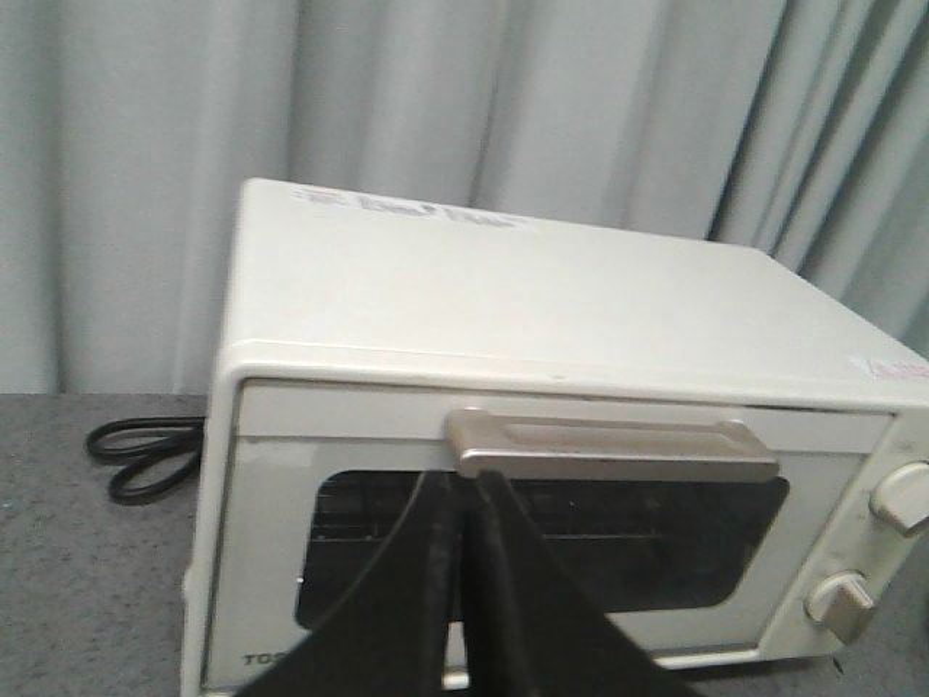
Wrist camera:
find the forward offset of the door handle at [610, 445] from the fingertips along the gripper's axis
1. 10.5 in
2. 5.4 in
2
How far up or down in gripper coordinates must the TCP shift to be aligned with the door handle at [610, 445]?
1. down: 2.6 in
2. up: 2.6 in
1
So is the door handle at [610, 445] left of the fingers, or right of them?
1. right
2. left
1
